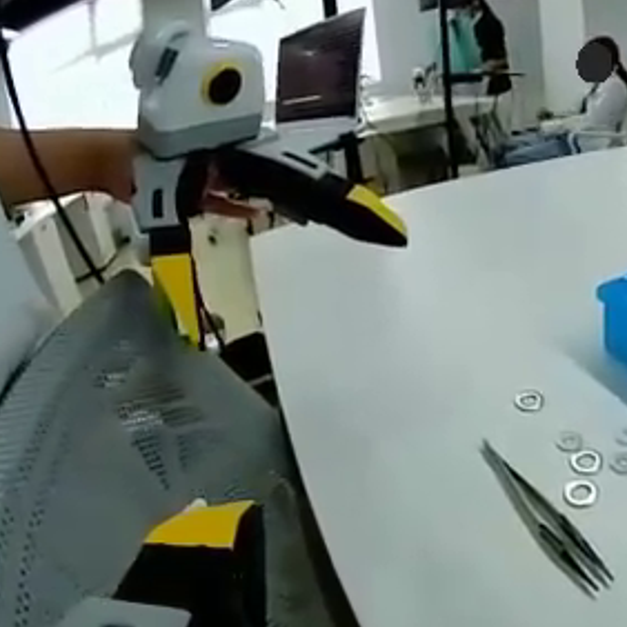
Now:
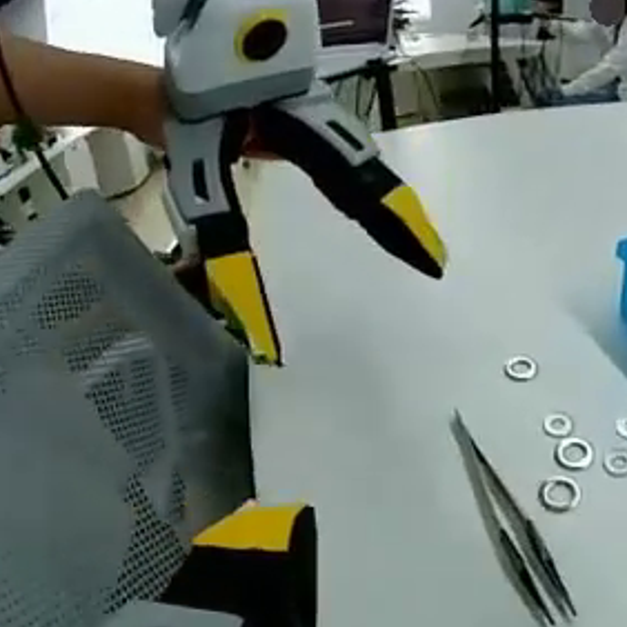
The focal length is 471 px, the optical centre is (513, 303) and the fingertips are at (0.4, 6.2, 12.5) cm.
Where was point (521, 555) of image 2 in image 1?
[561, 541]
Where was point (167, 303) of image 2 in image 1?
[206, 373]
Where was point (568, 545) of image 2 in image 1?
[595, 531]
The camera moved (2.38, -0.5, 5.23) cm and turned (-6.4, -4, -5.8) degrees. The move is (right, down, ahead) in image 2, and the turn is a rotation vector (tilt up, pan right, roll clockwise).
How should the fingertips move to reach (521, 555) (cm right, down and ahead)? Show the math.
In image 1: (561, 541)
Lens distortion: significant, but it mostly cancels in the depth
With the camera's turn undone = (561, 541) rotated by (6.4, 4, 5.8) degrees = (571, 485)
Disparity in y = 485 - 555 = -70 px
Pixels from centre = 485 - 303 = 182 px
Depth = (focal length × move down - pixels from centre × move ahead) / disparity = (471 × (-0.5) - 182 × 5.23) / (-70) = (-235.5 - 951.86) / (-70) = -1187.36 / (-70) = 17.0 cm
Right of the camera ≈ 0.3 cm
Down from the camera ≈ 10.1 cm
From the fingertips = (right, down, depth) - fingertips = (0.3, 10.1, 17.0) - (0.4, 6.2, 12.5) = (-0.1, 3.9, 4.5) cm
If I closed now, would that point be between the fingertips? no
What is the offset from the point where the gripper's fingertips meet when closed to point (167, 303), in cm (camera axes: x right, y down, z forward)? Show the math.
In image 1: (206, 373)
Lens distortion: too large to triangulate
Estimated depth ≈ 23.7 cm
Right of the camera ≈ -21.6 cm
Down from the camera ≈ 0.0 cm
From the fingertips = (right, down, depth) - fingertips = (-21.6, 0.0, 23.7) - (0.4, 6.2, 12.5) = (-22.0, -6.2, 11.2) cm
If I closed now, would that point be between the fingertips? no
